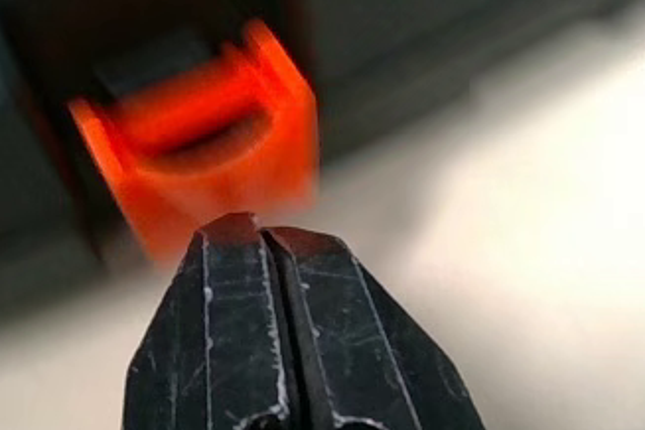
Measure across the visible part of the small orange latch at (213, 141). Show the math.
Real size: about 3.0 cm
Edge pixels: (110, 187), (312, 98)
Apparent size = sqrt((312 - 110)^2 + (187 - 98)^2) = 221 px
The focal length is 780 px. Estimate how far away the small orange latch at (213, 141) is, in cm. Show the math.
Distance from the camera = focal length * real size / apparent size = 780 * 3.0 / 221 = 10.6 cm
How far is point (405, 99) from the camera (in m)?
0.131
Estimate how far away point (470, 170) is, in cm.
13.4
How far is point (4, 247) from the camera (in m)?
0.113
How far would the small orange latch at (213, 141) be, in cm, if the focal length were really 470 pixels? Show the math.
Distance from the camera = focal length * real size / apparent size = 470 * 3.0 / 221 = 6.4 cm
